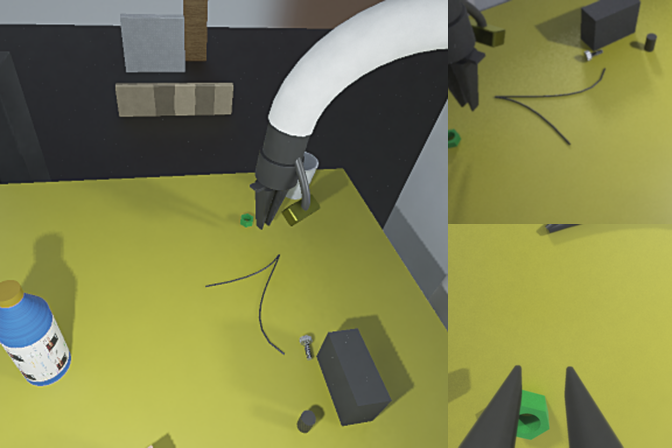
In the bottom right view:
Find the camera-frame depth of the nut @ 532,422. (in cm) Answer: Close to 15.2 centimeters.
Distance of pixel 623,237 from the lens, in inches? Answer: Looks like 4.3 inches.
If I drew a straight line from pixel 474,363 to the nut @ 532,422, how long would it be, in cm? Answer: Around 5.3 centimeters, point to point.
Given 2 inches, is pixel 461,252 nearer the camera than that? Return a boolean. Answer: False
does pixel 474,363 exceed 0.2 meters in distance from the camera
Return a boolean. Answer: False
